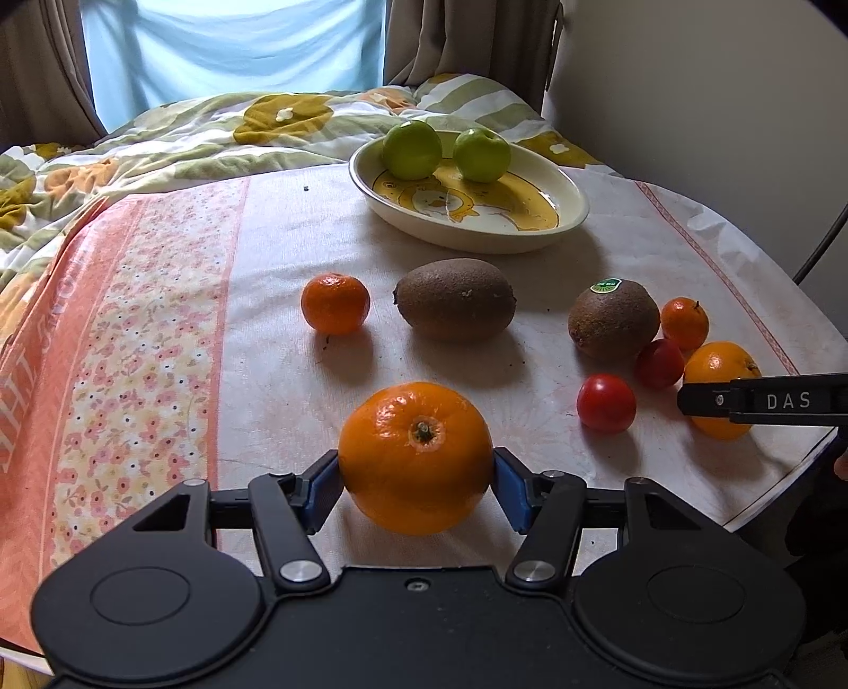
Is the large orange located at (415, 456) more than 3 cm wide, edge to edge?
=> yes
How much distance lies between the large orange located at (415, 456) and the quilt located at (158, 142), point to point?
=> roughly 114.3 cm
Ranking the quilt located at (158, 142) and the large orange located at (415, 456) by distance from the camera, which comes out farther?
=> the quilt
